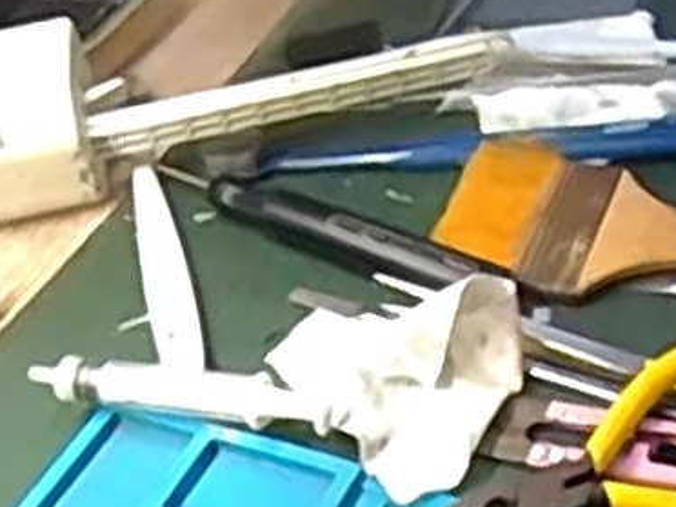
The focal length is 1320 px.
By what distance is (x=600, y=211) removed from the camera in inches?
17.21

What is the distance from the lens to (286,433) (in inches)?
15.18

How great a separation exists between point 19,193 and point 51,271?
0.03m

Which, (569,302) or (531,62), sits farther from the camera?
(531,62)

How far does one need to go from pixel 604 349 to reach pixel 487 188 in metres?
0.08

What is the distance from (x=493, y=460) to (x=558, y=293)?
2.63 inches

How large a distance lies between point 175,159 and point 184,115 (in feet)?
0.06

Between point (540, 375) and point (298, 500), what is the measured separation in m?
0.08

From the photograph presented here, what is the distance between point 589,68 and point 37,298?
21.7 cm

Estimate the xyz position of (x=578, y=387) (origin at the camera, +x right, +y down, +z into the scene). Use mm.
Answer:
(71, 40, 384)

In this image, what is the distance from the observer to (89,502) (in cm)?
38.4

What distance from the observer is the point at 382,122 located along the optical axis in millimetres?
499

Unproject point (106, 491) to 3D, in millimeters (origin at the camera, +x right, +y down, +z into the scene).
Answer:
(-66, 68, 386)

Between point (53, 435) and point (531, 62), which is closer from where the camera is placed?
point (53, 435)

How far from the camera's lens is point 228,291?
0.44m

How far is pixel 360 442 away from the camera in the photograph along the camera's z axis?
37.9cm

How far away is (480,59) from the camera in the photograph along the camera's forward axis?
48.6cm

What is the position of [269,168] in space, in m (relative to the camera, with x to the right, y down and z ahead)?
(-0.025, -0.032, 0.489)

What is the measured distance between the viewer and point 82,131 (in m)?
0.48

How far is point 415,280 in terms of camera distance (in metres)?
0.42
